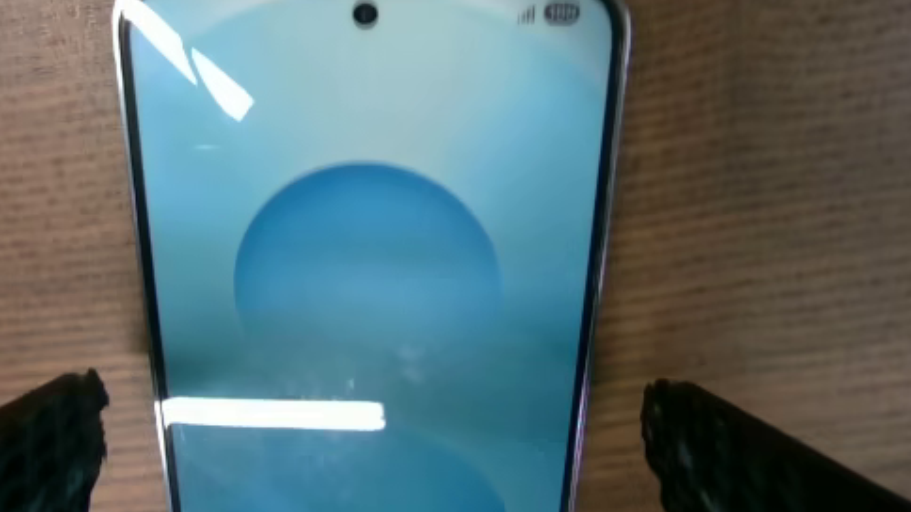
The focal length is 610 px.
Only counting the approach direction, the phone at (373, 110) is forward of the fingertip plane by 0.016m.
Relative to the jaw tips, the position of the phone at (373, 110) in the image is higher.
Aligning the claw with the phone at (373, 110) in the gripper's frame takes 0.001m to the left and 0.043m up.
